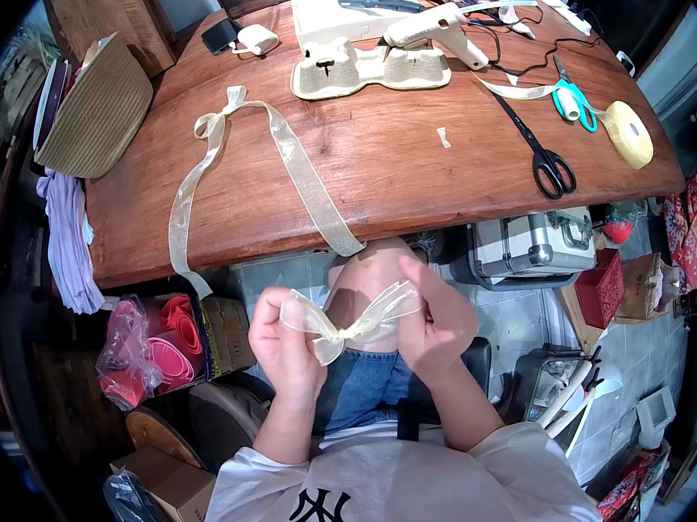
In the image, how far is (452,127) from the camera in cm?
27.3

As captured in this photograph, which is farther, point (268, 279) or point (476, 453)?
point (268, 279)

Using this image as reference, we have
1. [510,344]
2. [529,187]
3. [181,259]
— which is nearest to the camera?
[529,187]

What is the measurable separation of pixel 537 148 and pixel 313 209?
285mm

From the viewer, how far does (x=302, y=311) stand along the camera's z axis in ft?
0.65

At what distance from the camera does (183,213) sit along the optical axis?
30.4cm

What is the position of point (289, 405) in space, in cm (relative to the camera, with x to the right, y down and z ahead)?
(-5.8, 13.8, 22.7)

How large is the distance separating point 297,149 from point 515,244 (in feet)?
1.46

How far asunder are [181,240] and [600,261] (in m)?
1.14

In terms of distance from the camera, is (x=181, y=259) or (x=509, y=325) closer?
(x=181, y=259)

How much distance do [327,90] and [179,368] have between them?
0.88m

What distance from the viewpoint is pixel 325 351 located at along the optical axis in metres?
0.22

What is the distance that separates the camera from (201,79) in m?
0.36

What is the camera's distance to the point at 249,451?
11.86 inches

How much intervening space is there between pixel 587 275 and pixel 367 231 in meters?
0.88

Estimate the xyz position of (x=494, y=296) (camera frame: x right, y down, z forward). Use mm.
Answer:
(579, 148, 959)

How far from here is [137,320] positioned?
69.1 cm

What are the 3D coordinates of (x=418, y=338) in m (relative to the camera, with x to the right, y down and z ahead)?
(0.056, 0.064, 0.209)

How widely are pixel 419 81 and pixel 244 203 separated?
266 millimetres

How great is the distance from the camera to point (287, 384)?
21.0cm

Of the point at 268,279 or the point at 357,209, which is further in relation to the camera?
the point at 268,279

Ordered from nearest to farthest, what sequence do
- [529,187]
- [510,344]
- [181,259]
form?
[529,187] < [181,259] < [510,344]

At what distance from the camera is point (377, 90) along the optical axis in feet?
0.96
